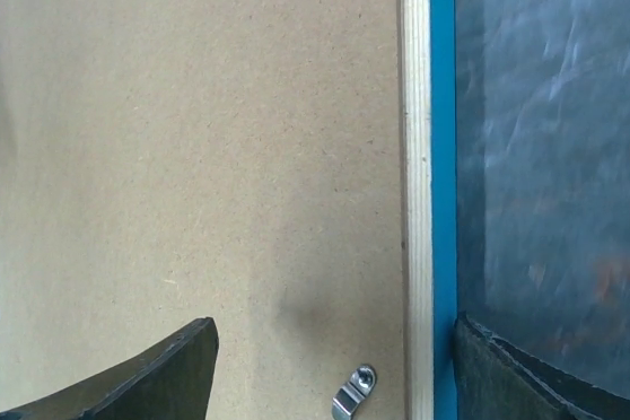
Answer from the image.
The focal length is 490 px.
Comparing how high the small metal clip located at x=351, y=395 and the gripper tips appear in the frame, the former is lower.
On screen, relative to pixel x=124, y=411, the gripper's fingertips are higher.
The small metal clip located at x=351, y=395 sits 3.4 cm from the gripper's fingertips.
